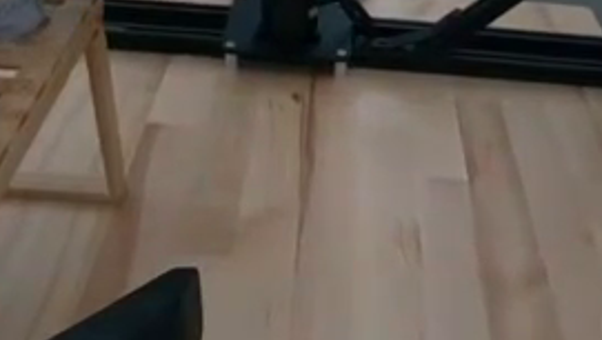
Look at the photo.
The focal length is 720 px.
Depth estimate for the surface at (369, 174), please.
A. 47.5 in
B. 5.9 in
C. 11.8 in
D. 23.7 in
D
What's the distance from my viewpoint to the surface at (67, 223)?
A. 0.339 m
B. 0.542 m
B
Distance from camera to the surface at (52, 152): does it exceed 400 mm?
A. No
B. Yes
B
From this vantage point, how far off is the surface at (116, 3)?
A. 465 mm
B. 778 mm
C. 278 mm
B
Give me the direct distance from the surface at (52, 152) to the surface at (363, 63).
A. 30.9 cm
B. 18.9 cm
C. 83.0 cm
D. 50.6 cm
A
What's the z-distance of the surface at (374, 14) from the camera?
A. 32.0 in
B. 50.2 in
A
